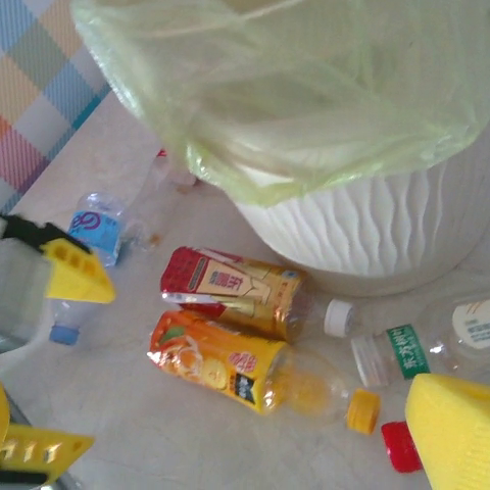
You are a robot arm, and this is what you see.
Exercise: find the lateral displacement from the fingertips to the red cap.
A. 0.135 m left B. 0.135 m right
B
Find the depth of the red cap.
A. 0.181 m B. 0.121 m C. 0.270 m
C
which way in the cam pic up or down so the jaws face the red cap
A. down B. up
A
